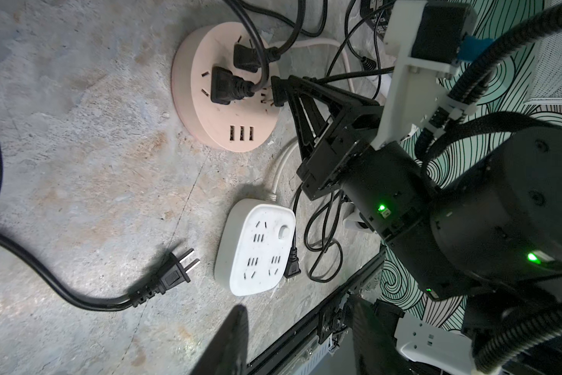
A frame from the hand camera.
The horizontal offset in the image from the tool tip to the black plug at 171,275 is 0.113 metres left.
The along-axis distance from the fingertips to the black plug at 171,275 works out to 0.099 metres.
